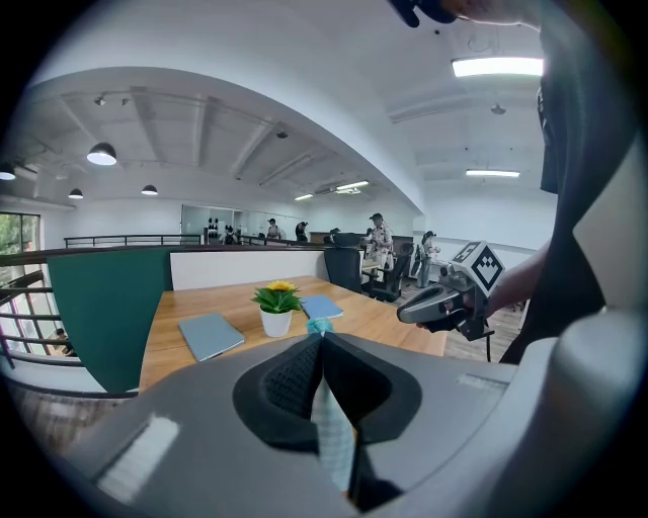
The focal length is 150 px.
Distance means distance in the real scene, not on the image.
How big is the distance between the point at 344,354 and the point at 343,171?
485.8 cm

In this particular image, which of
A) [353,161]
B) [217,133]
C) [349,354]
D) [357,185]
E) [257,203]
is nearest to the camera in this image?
[349,354]

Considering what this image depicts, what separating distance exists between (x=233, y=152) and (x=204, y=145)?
832 millimetres

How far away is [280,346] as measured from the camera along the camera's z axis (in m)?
0.083

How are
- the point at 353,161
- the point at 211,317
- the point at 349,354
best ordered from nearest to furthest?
the point at 349,354 → the point at 211,317 → the point at 353,161

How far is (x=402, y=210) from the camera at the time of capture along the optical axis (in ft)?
13.989

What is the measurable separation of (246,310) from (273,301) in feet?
0.778

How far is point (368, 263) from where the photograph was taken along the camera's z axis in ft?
8.046

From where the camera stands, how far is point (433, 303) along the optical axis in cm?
20.2

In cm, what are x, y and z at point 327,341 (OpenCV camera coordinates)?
(0.3, 5.8, 9.7)

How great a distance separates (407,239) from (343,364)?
4845 mm

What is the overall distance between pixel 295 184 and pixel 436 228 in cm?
494.3

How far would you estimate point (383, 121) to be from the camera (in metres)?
1.943

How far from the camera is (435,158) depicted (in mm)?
2756

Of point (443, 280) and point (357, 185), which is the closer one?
point (443, 280)

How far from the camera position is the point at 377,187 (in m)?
4.576

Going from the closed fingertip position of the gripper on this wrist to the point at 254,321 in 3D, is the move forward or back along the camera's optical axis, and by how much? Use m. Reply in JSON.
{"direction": "forward", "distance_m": 0.407}

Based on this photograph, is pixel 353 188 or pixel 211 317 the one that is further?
pixel 353 188

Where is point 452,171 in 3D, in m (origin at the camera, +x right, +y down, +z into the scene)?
(3.303, -2.197, 2.939)

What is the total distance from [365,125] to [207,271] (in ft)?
7.888

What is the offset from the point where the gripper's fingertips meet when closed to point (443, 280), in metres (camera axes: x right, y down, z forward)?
(0.219, -0.008, 0.134)

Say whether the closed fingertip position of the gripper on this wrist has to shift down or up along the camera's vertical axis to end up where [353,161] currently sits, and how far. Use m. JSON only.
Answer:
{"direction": "up", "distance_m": 1.309}

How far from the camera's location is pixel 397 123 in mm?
2095

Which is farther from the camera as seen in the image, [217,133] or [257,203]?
[257,203]

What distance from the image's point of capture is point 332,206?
542.4cm

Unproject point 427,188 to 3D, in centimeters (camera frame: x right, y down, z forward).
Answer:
(297.0, -194.4, 366.2)

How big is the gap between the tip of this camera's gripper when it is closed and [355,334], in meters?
0.462
